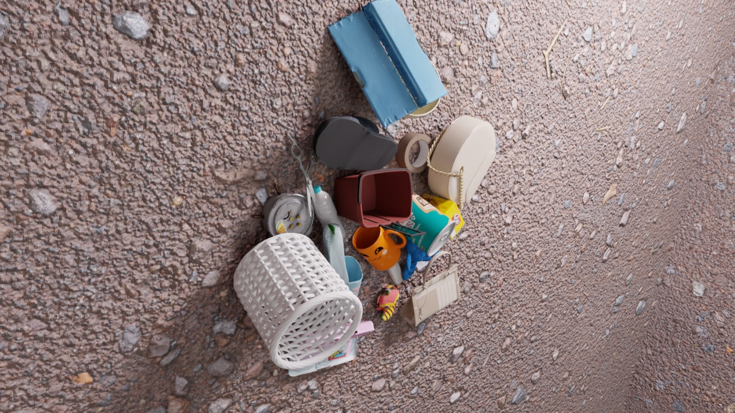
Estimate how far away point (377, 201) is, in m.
1.04
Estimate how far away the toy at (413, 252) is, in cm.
131.7
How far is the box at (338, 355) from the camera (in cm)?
123.1
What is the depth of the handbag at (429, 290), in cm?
138.4
